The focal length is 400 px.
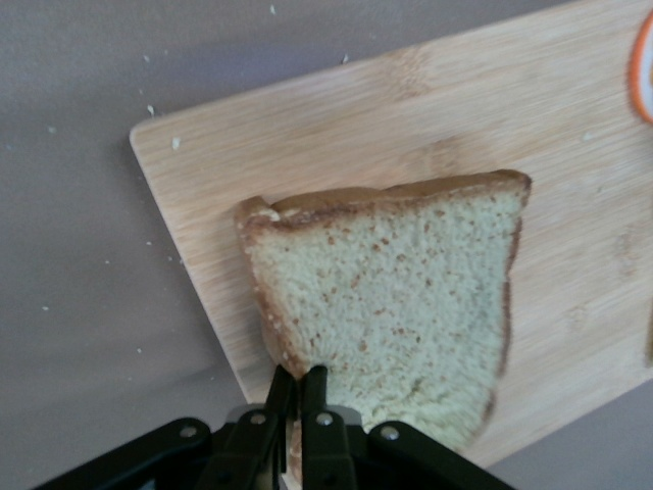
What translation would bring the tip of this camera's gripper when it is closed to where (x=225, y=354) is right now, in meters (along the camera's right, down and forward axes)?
(-0.032, -0.015, 0.000)

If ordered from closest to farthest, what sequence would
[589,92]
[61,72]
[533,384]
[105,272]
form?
1. [61,72]
2. [105,272]
3. [589,92]
4. [533,384]

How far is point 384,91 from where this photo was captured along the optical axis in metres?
0.14

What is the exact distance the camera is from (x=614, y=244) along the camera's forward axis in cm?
20.9

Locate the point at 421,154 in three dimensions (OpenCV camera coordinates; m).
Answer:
(0.037, -0.037, 0.157)

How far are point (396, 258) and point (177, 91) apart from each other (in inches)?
3.83

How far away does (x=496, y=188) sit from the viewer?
0.15 meters

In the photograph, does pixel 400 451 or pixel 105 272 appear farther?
pixel 105 272

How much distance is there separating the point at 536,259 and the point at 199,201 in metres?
0.16

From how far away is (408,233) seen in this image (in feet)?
0.46

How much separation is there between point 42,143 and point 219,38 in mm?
69

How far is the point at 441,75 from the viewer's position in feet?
0.49

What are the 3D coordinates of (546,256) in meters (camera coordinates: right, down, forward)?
(0.109, 0.005, 0.196)

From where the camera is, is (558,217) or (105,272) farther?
(558,217)

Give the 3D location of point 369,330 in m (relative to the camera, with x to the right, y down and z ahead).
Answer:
(0.016, 0.032, 0.151)

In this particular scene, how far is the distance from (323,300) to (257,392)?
61 millimetres

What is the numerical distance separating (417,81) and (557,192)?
9.1 centimetres

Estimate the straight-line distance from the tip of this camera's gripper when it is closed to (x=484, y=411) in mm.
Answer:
91

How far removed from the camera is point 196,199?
137 millimetres

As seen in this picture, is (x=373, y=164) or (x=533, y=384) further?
(x=533, y=384)

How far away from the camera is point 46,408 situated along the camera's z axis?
0.16 meters

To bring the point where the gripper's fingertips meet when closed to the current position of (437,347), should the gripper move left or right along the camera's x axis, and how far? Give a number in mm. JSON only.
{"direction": "right", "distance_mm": 56}

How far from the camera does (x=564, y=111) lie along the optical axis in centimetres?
17.1

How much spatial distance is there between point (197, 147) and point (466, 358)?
13.8 centimetres

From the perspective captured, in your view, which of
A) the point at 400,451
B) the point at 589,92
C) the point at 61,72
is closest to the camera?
the point at 400,451

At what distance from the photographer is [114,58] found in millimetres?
128

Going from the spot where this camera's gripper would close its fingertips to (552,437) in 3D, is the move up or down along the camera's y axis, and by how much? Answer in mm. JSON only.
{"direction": "down", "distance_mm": 72}
